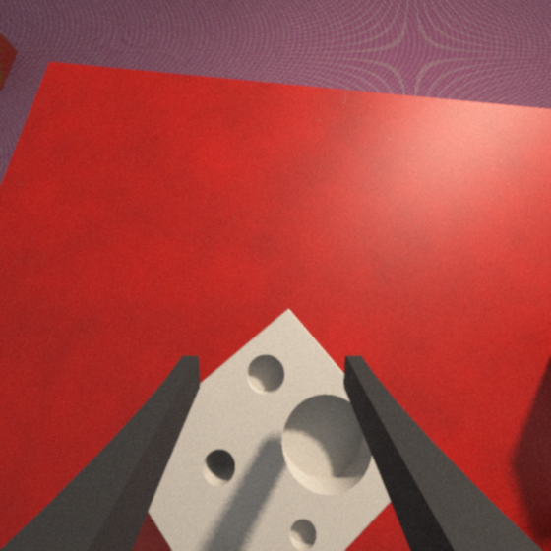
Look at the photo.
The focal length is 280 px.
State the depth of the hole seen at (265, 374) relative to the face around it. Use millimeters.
10

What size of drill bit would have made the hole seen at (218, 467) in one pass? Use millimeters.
17

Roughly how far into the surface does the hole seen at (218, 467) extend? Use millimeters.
24

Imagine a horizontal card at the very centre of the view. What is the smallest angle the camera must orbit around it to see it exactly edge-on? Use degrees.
76

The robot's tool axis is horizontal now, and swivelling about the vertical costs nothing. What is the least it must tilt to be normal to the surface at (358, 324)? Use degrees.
90

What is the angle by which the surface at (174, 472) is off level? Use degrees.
0

